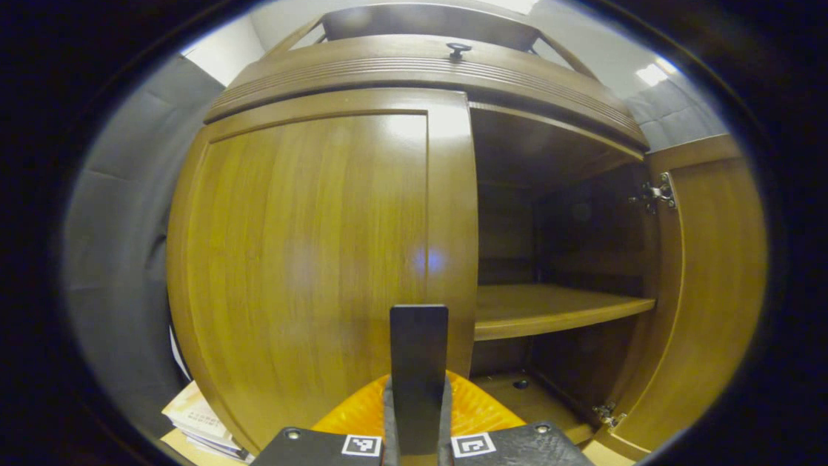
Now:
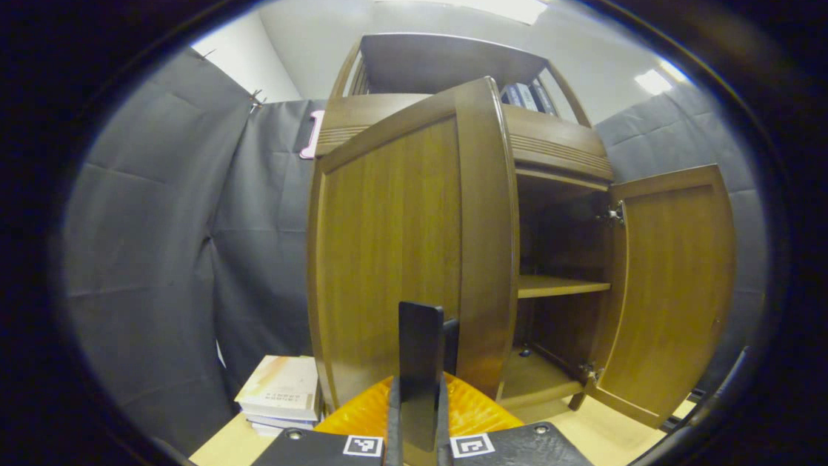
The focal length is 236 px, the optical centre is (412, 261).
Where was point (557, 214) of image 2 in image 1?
[569, 200]
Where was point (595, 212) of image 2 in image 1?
[629, 192]
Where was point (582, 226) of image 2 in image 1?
[608, 214]
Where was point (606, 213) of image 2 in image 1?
[645, 193]
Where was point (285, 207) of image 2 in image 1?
hidden
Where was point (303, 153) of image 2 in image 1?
hidden
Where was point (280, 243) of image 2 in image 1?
hidden
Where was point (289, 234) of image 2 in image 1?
hidden
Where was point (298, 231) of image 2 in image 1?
hidden
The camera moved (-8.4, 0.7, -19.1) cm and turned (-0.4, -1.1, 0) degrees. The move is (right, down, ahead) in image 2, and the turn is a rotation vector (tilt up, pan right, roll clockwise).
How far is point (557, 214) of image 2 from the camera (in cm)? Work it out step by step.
Same point in image 1: (569, 200)
Lens distortion: too large to triangulate
Depth ~ 59.9 cm
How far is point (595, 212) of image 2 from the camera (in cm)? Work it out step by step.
Same point in image 1: (629, 192)
Lens distortion: too large to triangulate
Depth ~ 42.1 cm
